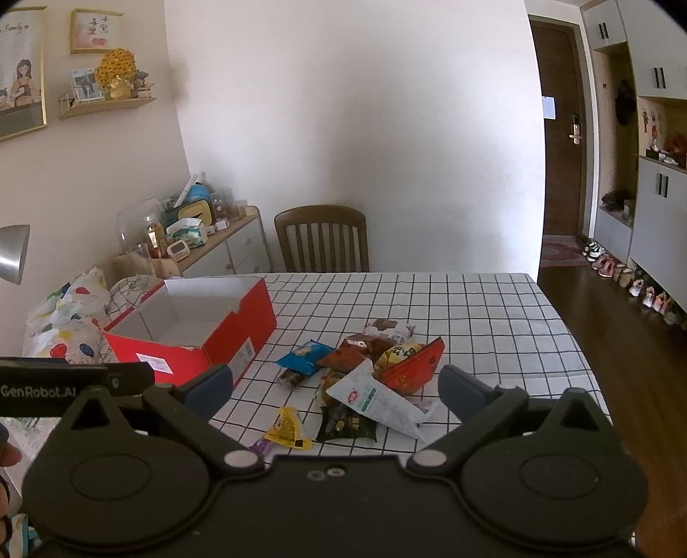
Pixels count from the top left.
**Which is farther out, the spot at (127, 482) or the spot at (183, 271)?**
spot at (183, 271)

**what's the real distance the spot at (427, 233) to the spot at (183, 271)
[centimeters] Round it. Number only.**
95

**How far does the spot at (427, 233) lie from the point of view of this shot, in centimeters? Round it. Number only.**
129

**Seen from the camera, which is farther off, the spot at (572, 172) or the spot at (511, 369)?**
spot at (572, 172)

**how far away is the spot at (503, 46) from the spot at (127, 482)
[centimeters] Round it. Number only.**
140

